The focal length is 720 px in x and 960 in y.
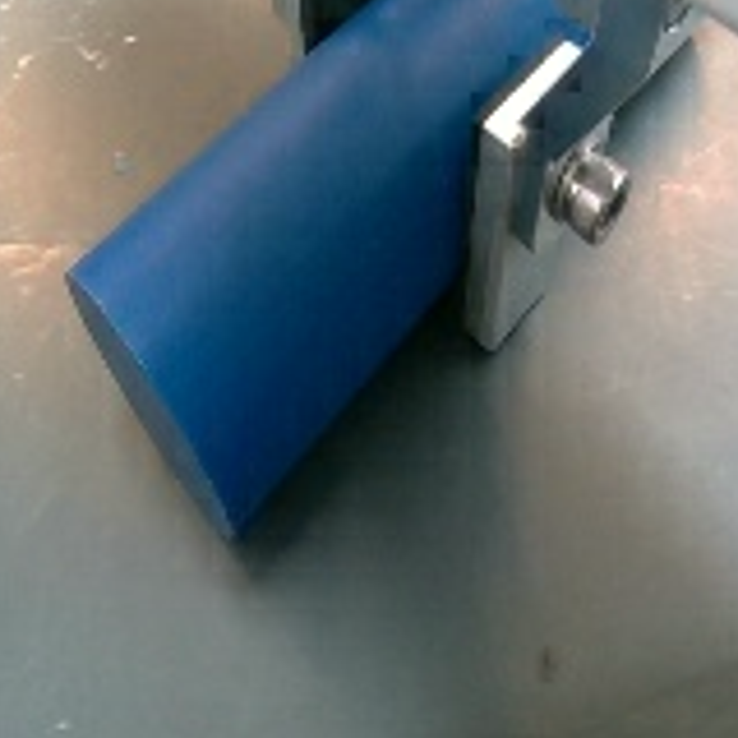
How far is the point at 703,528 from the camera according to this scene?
122 mm

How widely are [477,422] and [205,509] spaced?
50 mm

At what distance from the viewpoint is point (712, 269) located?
0.471 ft

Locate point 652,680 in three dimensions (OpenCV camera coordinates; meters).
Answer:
(0.044, 0.037, 0.112)

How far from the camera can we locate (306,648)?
11.8 cm

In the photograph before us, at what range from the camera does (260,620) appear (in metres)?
0.120

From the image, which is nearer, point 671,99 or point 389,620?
point 389,620

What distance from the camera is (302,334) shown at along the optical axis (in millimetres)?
119

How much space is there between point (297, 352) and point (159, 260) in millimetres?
25

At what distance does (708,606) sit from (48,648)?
0.357ft

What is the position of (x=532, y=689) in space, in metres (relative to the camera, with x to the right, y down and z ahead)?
(0.026, 0.038, 0.113)

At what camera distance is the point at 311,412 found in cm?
12.6

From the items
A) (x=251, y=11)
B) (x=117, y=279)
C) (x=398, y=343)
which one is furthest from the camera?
(x=251, y=11)

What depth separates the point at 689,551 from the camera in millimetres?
120

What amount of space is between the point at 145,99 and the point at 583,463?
12.2cm

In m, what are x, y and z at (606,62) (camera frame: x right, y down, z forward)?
(0.038, -0.036, 0.112)

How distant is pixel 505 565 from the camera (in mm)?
121

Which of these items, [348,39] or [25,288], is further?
[25,288]

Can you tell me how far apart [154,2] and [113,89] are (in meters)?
0.026

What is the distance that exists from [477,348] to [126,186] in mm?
84

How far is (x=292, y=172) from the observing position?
120 mm

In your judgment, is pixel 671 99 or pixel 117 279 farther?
pixel 671 99

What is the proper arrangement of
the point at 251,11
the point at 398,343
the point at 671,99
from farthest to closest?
1. the point at 251,11
2. the point at 671,99
3. the point at 398,343
